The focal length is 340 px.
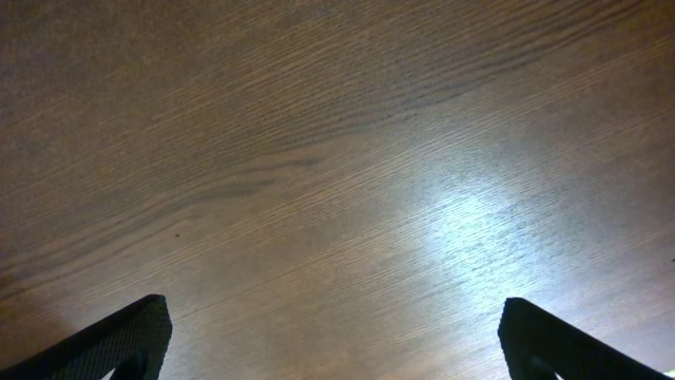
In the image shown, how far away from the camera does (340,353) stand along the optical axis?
30.9 centimetres

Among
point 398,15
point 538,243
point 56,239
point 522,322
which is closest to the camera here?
point 522,322

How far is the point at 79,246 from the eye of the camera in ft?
0.816

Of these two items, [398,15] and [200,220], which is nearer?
[398,15]

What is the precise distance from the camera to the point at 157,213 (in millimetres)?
246

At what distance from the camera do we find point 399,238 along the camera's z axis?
27.3cm

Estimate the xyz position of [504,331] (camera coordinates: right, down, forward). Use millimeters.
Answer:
(46, 39, 92)

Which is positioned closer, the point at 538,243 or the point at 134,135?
the point at 134,135

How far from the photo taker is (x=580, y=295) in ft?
1.028

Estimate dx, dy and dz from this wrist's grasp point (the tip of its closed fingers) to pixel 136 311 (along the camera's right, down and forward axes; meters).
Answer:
(-0.047, -0.006, -0.014)

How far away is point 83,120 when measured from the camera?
21.9 centimetres

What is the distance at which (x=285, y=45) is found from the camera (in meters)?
0.216

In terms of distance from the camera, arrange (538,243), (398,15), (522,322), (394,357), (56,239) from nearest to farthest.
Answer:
(522,322), (398,15), (56,239), (538,243), (394,357)

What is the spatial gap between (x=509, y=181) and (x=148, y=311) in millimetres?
259

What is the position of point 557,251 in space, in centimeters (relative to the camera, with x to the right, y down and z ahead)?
(19.2, 5.4, 29.3)

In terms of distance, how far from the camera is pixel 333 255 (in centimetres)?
27.3

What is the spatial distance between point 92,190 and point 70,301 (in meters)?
0.098

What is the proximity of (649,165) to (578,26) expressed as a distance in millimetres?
133

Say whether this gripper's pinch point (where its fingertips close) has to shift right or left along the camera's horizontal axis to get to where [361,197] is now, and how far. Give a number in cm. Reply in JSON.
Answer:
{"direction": "right", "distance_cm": 2.0}

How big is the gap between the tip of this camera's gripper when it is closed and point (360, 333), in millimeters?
230

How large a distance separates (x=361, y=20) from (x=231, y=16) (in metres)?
0.080

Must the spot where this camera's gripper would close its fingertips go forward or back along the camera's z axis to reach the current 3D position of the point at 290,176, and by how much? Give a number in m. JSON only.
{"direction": "forward", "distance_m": 0.151}

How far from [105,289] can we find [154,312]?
224mm

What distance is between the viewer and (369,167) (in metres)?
0.249

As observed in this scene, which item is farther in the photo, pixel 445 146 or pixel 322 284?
pixel 322 284

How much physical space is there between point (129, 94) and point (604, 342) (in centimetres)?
47.0

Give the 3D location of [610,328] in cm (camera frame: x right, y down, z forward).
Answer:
(27.1, 13.7, 33.3)
